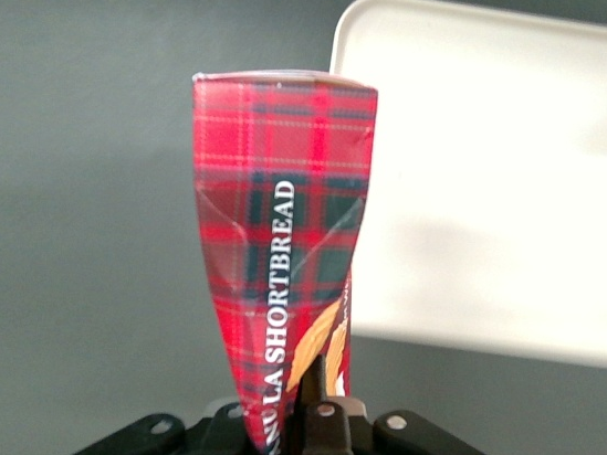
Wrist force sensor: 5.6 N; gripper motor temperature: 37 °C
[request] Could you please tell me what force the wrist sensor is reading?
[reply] The wrist force sensor reads 5.6 N.
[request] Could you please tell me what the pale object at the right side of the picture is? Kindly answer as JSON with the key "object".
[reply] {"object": "tray"}
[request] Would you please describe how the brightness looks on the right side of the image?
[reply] Very bright, nearly overexposed
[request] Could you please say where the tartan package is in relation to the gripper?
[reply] Between the gripper's fingers
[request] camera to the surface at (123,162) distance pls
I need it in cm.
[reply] 34.5cm
